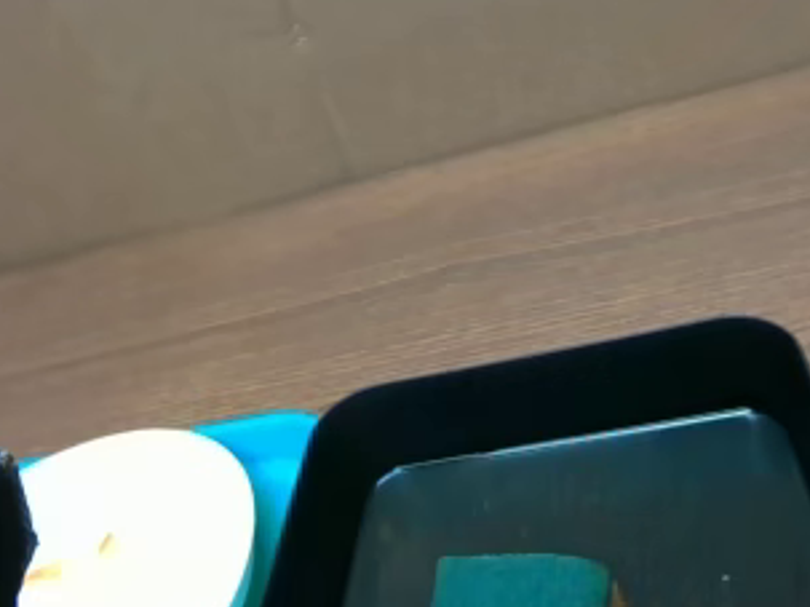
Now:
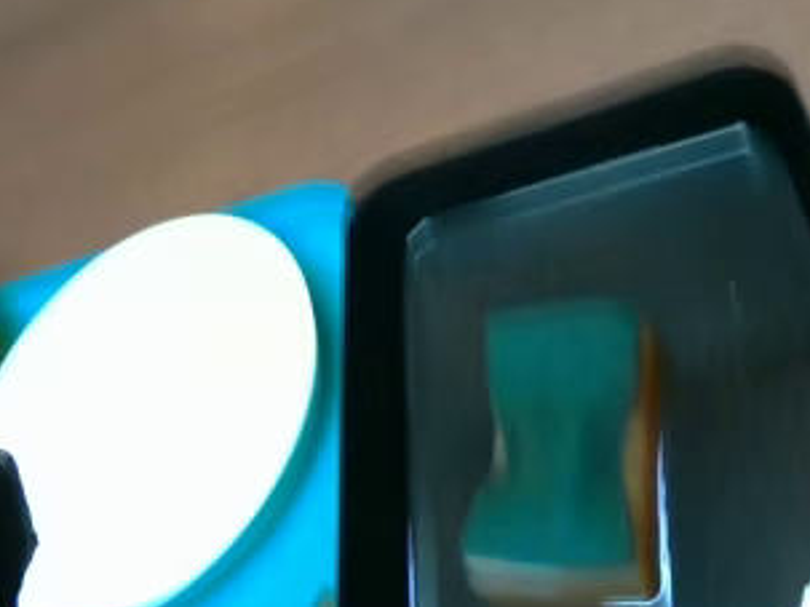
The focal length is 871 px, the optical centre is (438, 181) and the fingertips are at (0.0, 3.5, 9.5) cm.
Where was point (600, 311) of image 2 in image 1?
[568, 570]
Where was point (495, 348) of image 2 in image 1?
[442, 597]
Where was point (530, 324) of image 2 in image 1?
[487, 575]
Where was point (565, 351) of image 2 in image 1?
out of view
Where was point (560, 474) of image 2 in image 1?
out of view
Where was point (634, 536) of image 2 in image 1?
out of view
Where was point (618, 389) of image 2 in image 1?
out of view
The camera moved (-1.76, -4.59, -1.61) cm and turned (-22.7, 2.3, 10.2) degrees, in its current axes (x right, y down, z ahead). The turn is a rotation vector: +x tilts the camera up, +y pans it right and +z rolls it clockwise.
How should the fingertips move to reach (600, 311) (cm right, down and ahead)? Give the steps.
In image 1: (568, 570)
Lens distortion: small
Without the rotation = (568, 570) rotated by (22.7, -2.3, -10.2) degrees = (555, 179)
Shift in y = 179 - 311 = -132 px
Pixels from centre = 179 - 181 = -2 px
Depth = (focal length * move down - pixels from centre * move ahead) / shift = (871 * (-4.59) - (-2) * (-1.61)) / (-132) = (-3997.89 - 3.22) / (-132) = -4001.11 / (-132) = 30.3 cm
Right of the camera = (x - centre x) * depth / focal length = (600 - 438) * 30.3 / 871 = 5.6 cm
Down from the camera = (y - centre y) * depth / focal length = (311 - 181) * 30.3 / 871 = 4.5 cm
From the fingertips = (right, down, depth) - fingertips = (5.6, 4.5, 30.3) - (0.0, 3.5, 9.5) = (5.6, 1.0, 20.8) cm
Would the fingertips close on that exact spot? no
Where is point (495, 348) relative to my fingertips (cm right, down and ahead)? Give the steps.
In image 1: (442, 597)
Lens distortion: small
Without the rotation = (442, 597) rotated by (22.7, -2.3, -10.2) degrees = (446, 222)
Shift in y = 222 - 348 = -126 px
Pixels from centre = 222 - 181 = 41 px
Depth = (focal length * move down - pixels from centre * move ahead) / shift = (871 * (-4.59) - 41 * (-1.61)) / (-126) = (-3997.89 - (-66.01)) / (-126) = -3931.88 / (-126) = 31.2 cm
Right of the camera = (x - centre x) * depth / focal length = (495 - 438) * 31.2 / 871 = 2.0 cm
Down from the camera = (y - centre y) * depth / focal length = (348 - 181) * 31.2 / 871 = 6.0 cm
From the fingertips = (right, down, depth) - fingertips = (2.0, 6.0, 31.2) - (0.0, 3.5, 9.5) = (2.0, 2.5, 21.7) cm
Would the fingertips close on that exact spot? no
